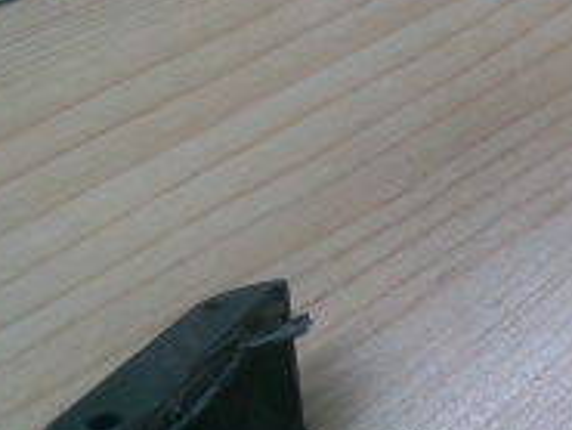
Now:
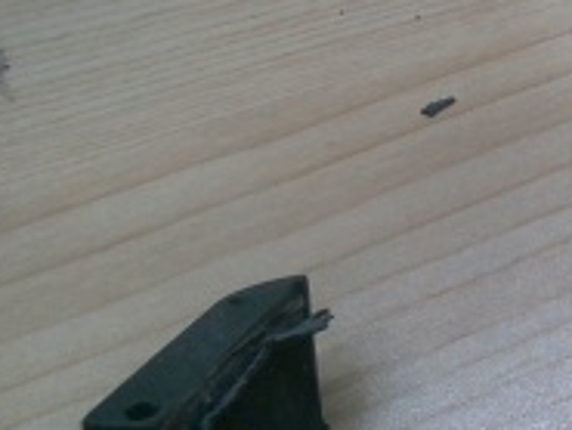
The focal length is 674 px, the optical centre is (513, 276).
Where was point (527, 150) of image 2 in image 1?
[20, 241]
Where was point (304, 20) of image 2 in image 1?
out of view
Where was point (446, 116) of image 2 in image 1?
out of view
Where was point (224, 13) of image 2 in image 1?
out of view
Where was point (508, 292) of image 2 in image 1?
out of view
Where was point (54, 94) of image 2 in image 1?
out of view
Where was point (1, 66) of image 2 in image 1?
out of view
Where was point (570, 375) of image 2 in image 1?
out of view
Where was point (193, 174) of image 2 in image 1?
out of view
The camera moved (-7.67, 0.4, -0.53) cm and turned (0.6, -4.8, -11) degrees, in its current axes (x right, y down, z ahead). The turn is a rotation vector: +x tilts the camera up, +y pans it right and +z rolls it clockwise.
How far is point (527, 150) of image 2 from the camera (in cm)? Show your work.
Match in image 1: (20, 241)
Lens distortion: too large to triangulate
Depth ~ 12.9 cm
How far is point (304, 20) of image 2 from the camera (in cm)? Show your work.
Match in image 1: out of view, so can't triangulate
Depth ~ 14.5 cm
